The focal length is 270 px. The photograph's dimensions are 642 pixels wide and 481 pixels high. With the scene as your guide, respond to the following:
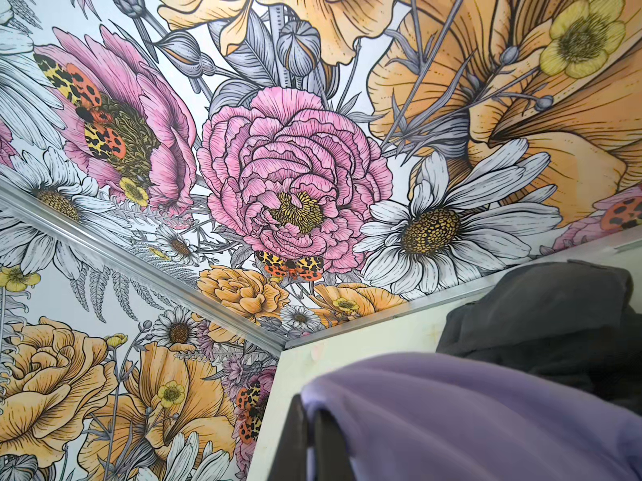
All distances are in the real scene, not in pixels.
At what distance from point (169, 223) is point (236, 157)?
0.267 m

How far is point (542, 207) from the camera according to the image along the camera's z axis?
0.383 m

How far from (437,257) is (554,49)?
29.4 cm

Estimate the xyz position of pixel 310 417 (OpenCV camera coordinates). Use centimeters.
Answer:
(-0.3, 4.8, 7.6)

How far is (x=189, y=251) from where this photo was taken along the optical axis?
0.644 metres

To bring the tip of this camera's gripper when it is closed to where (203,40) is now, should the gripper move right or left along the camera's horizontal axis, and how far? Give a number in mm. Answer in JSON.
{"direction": "left", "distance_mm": 137}

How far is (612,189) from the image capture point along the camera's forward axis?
0.351m

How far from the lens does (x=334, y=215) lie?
18.54 inches

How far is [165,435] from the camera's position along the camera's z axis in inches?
24.20

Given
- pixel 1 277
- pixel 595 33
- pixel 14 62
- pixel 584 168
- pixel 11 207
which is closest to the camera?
pixel 595 33

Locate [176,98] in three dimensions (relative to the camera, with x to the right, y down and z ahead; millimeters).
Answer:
(-206, -187, 385)

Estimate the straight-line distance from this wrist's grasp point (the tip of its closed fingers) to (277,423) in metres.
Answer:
0.706

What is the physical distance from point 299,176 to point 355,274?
0.788ft

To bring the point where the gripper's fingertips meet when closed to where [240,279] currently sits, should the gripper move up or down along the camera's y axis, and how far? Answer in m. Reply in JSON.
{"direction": "down", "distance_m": 0.040}

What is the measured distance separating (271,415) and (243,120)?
68.4cm

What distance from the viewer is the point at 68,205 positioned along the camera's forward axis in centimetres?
60.5

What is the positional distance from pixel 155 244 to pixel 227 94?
448 millimetres

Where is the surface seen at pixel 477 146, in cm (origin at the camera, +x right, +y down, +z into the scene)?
(19.1, -10.7, 34.6)

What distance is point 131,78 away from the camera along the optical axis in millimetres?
378

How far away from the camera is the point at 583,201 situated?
14.44 inches

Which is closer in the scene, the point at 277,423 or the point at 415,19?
the point at 415,19

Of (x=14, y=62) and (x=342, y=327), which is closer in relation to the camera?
(x=14, y=62)

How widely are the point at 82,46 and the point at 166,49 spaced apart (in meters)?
0.127

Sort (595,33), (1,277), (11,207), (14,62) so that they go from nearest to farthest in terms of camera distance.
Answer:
(595,33)
(14,62)
(1,277)
(11,207)

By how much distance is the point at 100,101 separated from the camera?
0.412m

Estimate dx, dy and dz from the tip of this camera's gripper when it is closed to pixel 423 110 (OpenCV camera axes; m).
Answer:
(0.124, -0.197, 0.239)

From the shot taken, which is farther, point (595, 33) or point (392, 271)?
point (392, 271)
